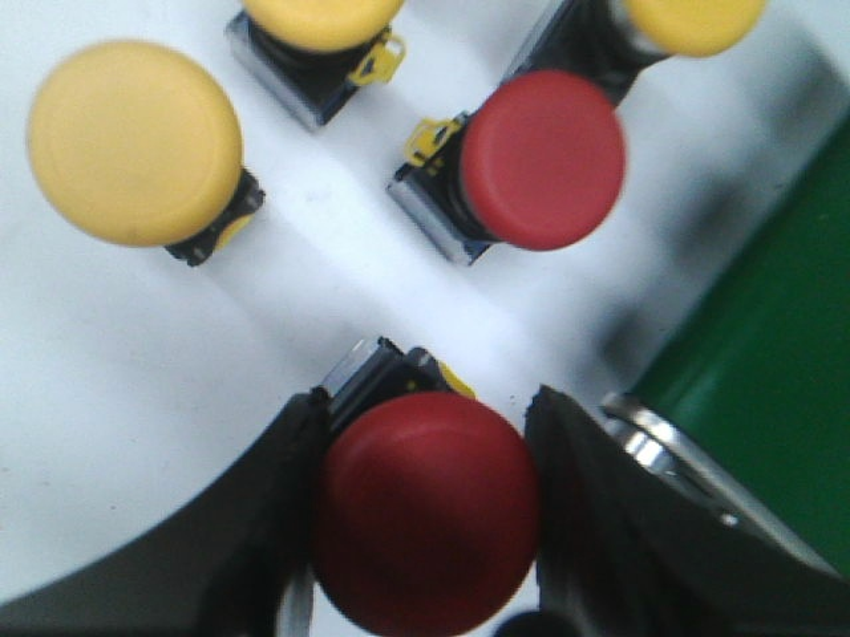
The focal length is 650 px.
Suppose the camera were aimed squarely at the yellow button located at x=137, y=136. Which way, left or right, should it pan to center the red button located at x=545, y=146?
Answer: Right.
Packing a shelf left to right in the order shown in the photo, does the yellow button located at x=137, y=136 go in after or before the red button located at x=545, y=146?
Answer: Before.
